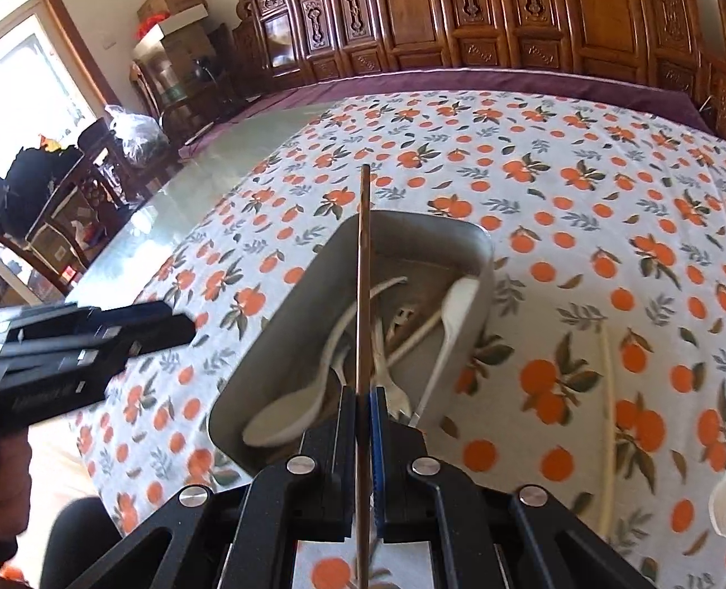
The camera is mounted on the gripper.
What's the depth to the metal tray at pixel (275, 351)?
23.4 centimetres.

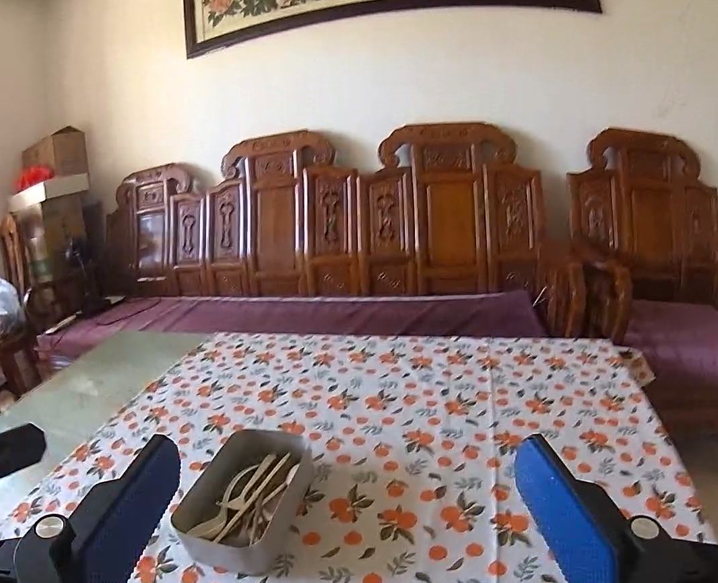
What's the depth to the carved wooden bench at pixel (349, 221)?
160.7 centimetres.

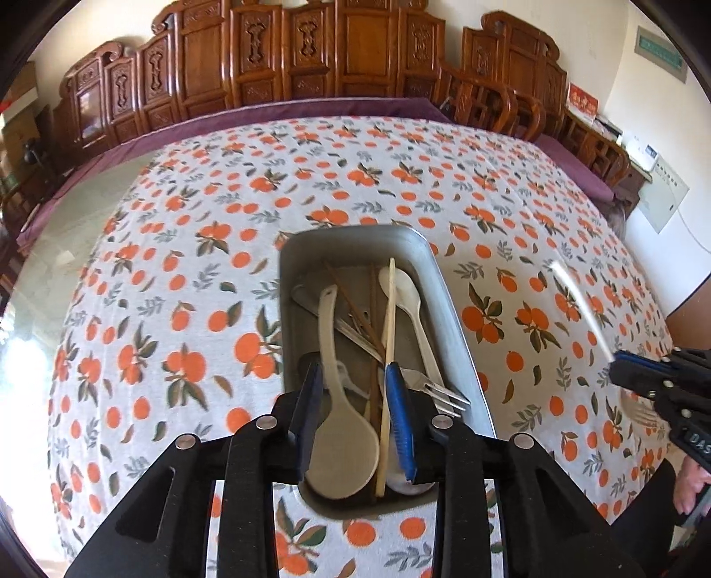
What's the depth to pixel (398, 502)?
13.4 centimetres.

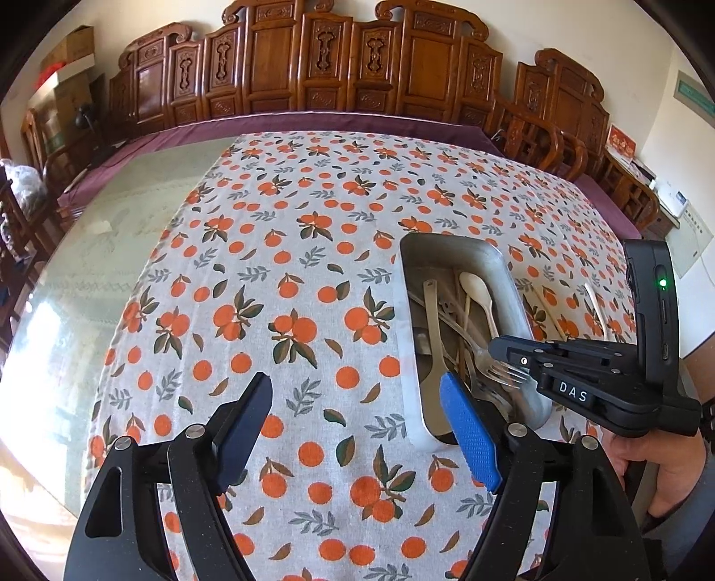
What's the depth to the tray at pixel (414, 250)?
29.5 centimetres.

